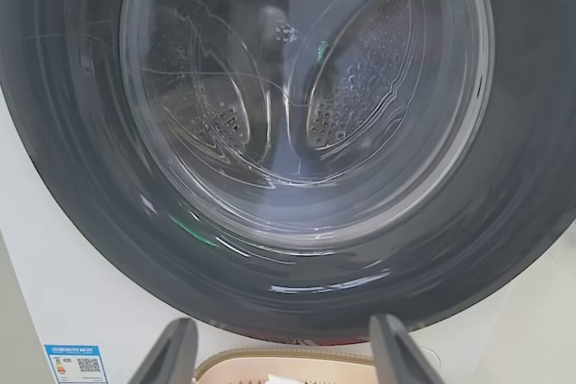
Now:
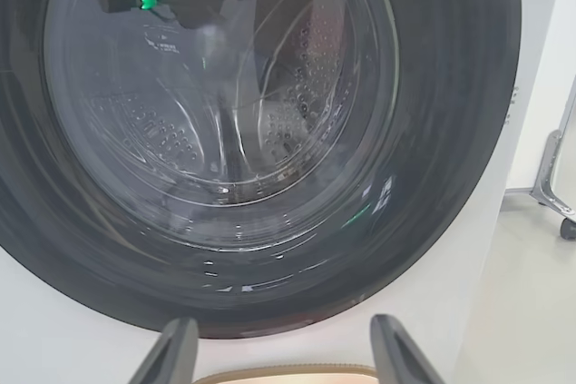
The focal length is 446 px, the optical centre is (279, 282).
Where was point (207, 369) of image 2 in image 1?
[229, 344]
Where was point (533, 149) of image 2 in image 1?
out of view
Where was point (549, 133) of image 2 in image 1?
out of view
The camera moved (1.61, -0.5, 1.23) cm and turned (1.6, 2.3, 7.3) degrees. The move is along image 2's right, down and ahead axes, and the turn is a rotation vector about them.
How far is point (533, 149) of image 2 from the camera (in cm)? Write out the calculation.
Same point in image 1: out of view, so can't triangulate
Depth ≈ 111.1 cm
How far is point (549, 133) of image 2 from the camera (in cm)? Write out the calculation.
Same point in image 1: out of view, so can't triangulate
Depth ≈ 109.4 cm
